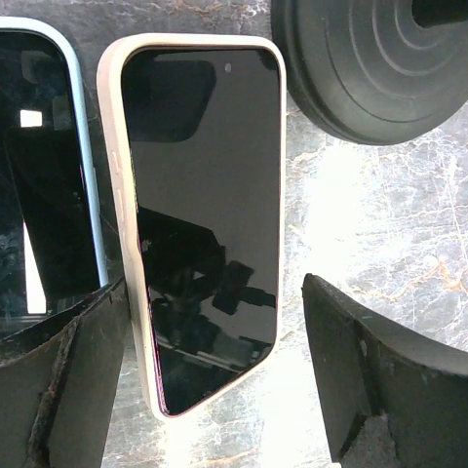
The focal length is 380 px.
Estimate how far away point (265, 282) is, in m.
0.178
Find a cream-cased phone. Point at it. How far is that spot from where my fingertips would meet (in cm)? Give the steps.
Where the fingertips would meet: pixel (217, 283), depth ~ 14.9 cm
Cream-cased phone: pixel (198, 214), depth ~ 14.6 cm
Ahead = object depth - fingertip depth = 14.6 - 14.9 = -0.3 cm
Right of the fingertips ~ -0.7 cm
Down from the fingertips ~ -2.6 cm
Straight-line distance = sqrt(ahead**2 + right**2 + down**2) = sqrt((-0.3)**2 + (-0.7)**2 + (-2.6)**2) = 2.7 cm
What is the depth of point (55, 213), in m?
0.138
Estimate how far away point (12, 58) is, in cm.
11.8
